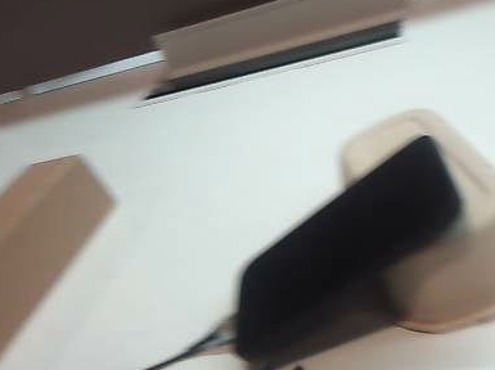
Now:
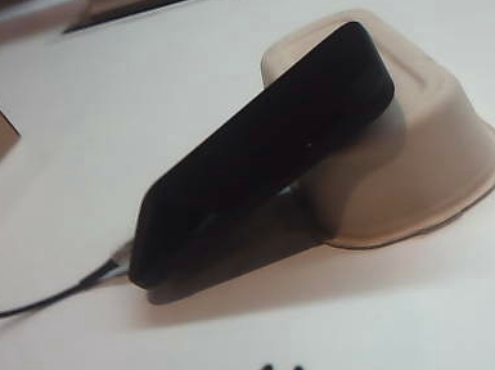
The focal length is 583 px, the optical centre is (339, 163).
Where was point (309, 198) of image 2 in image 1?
[383, 284]
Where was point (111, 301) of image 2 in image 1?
[213, 369]
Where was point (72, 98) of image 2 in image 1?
[160, 165]
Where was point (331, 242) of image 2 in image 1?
[402, 324]
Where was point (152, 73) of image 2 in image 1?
[231, 145]
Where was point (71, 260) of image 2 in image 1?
[173, 325]
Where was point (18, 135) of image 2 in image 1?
[114, 202]
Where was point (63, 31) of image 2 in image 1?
[145, 96]
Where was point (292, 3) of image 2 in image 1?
[356, 82]
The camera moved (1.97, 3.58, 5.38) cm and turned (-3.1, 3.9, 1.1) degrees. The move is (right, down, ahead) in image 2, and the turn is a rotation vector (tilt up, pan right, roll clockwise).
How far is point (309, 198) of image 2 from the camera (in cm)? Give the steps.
In image 1: (383, 284)
Lens distortion: small
With the camera's turn undone = (383, 284) rotated by (3.1, -3.9, -1.1) degrees = (345, 251)
Shift in y = 251 - 198 = 53 px
Pixels from centre = 251 - 163 = 88 px
Depth = (focal length * move down - pixels from centre * move ahead) / shift = (583 * 3.58 - 88 * 5.38) / 53 = (2087.14 - 473.44) / 53 = 1613.7 / 53 = 30.4 cm
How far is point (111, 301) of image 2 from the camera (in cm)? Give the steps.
In image 1: (213, 369)
Lens distortion: small
With the camera's turn undone = (213, 369) rotated by (3.1, -3.9, -1.1) degrees = (177, 340)
Shift in x = 177 - 111 = 66 px
Pixels from centre = 177 - 339 = -162 px
Depth = (focal length * move right - pixels from centre * move ahead) / shift = (583 * 1.97 - (-162) * 5.38) / 66 = (1148.51 - (-871.56)) / 66 = 2020.07 / 66 = 30.6 cm
